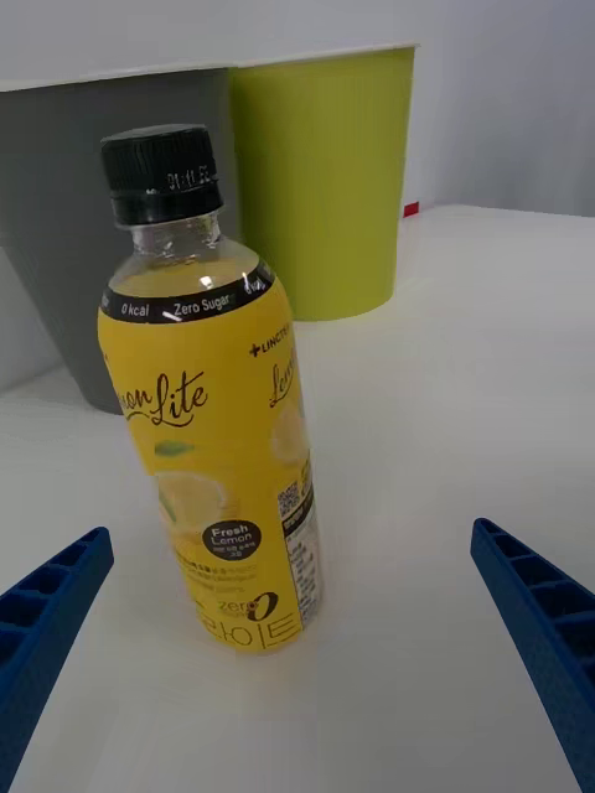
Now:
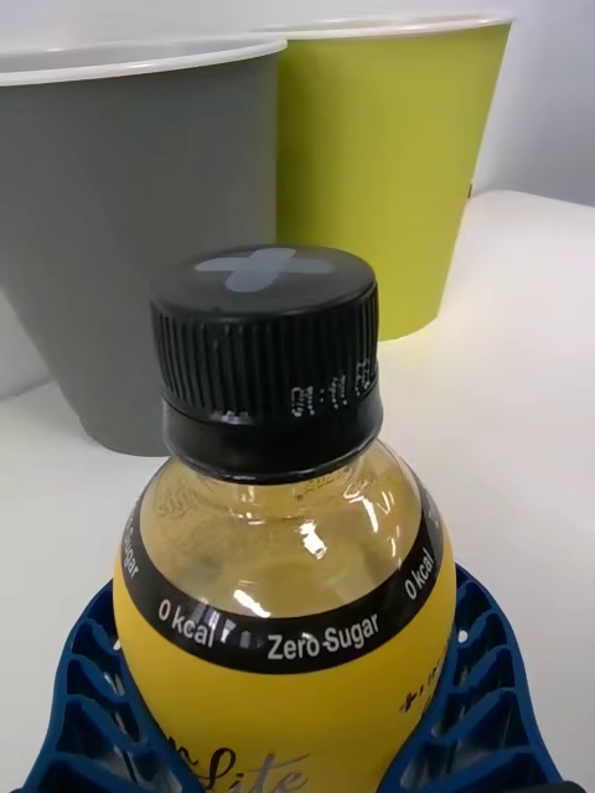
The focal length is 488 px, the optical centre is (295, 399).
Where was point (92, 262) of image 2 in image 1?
[94, 230]
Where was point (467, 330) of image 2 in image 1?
[417, 305]
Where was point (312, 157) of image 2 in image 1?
[268, 162]
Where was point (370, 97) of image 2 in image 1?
[308, 108]
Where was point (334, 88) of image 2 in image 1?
[279, 103]
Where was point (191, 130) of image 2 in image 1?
[167, 120]
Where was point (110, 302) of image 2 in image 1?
[109, 266]
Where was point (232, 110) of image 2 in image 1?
[197, 107]
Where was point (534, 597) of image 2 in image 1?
[472, 471]
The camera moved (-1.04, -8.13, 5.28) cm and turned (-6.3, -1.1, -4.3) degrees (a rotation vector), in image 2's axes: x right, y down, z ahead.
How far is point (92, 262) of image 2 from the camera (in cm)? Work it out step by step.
Same point in image 1: (94, 230)
Lens distortion: small
Corrected for the turn = (94, 230) rotated by (6.3, 1.1, 4.3) degrees = (111, 154)
Disparity in y = 154 - 262 = -108 px
Pixels from centre = 154 - 399 = -245 px
Depth = (focal length * move down - pixels from centre * move ahead) / disparity = (488 * (-8.13) - (-245) * 5.28) / (-108) = (-3967.44 - (-1293.6)) / (-108) = -2673.84 / (-108) = 24.8 cm
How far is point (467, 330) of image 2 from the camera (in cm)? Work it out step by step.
Same point in image 1: (417, 305)
Lens distortion: small
Corrected for the turn = (417, 305) rotated by (6.3, 1.1, 4.3) degrees = (439, 258)
Disparity in y = 258 - 330 = -72 px
Pixels from centre = 258 - 399 = -141 px
Depth = (focal length * move down - pixels from centre * move ahead) / disparity = (488 * (-8.13) - (-141) * 5.28) / (-72) = (-3967.44 - (-744.48)) / (-72) = -3222.96 / (-72) = 44.8 cm
